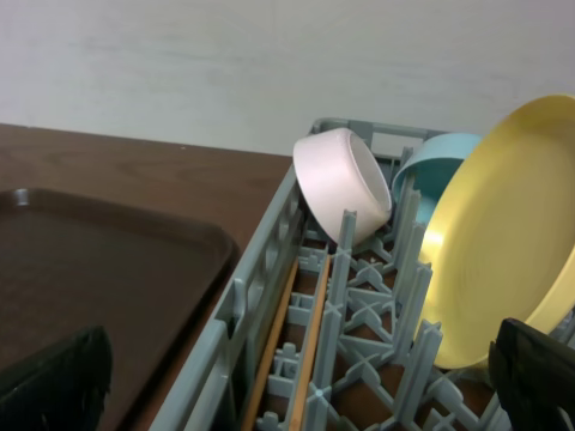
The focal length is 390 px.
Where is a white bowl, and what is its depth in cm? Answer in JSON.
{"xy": [342, 183], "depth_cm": 34.4}
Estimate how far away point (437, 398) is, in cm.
26.4
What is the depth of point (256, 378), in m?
0.26
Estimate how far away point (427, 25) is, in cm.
49.9
